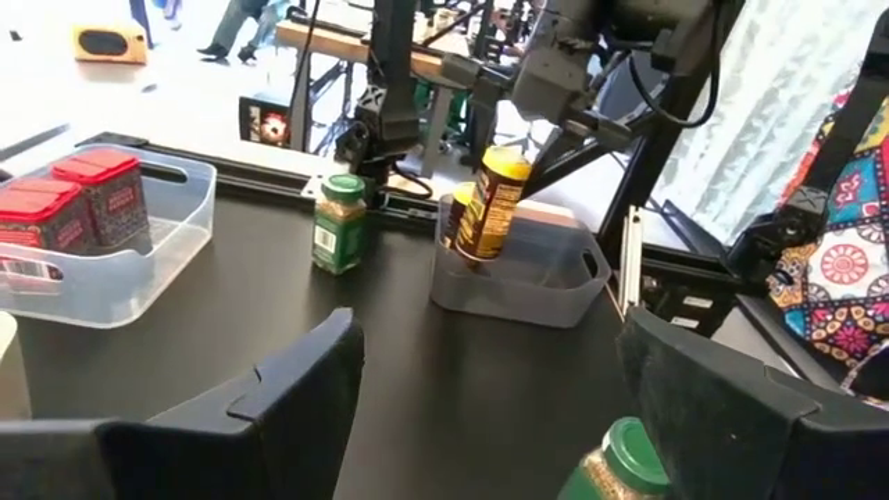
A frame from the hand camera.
left/right distance from the fingertips to the lid at (503,170)
right: 4.0cm
How far must the end effector move forward until its tips are level with the lid at (503,170)?
33.0cm
